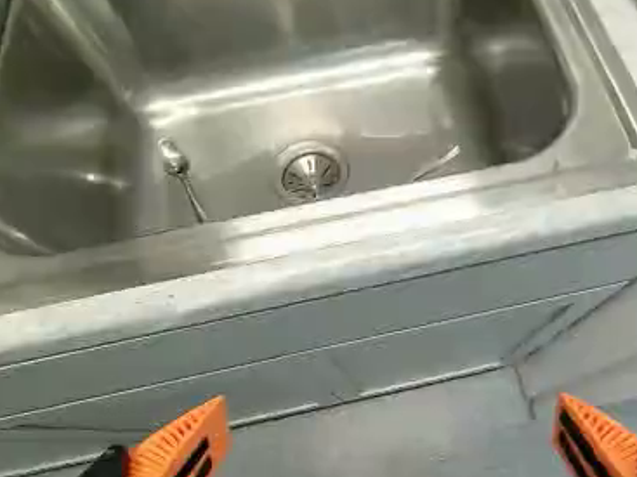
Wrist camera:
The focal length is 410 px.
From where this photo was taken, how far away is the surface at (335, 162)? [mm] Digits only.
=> 628
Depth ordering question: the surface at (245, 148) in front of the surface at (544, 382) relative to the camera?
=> Yes.
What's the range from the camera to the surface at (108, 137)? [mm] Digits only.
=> 602
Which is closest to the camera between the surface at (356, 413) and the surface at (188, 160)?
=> surface at (188, 160)
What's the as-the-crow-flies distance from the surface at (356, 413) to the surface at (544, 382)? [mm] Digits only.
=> 501
